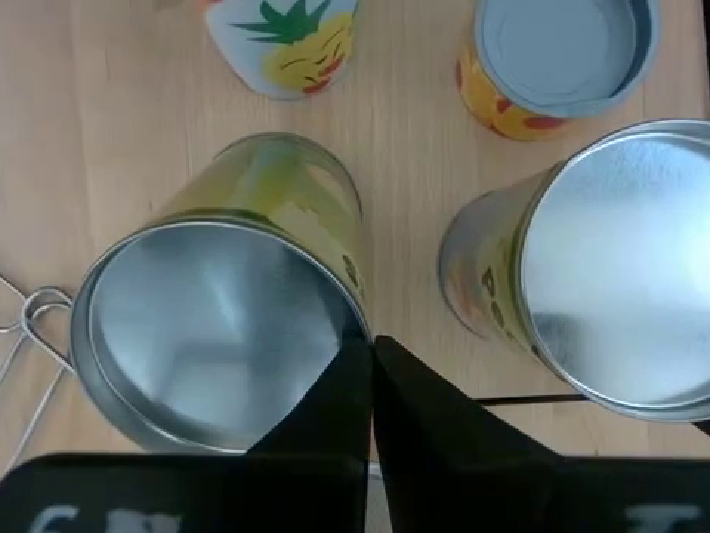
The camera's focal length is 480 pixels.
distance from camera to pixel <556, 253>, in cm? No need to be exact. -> About 11 cm
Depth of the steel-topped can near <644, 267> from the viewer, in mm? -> About 111 mm
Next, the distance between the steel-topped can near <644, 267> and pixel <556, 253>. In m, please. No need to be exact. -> About 0.02 m
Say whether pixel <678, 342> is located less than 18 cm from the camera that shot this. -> Yes
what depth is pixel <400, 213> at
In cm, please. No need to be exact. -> About 21 cm
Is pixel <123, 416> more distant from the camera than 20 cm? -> No
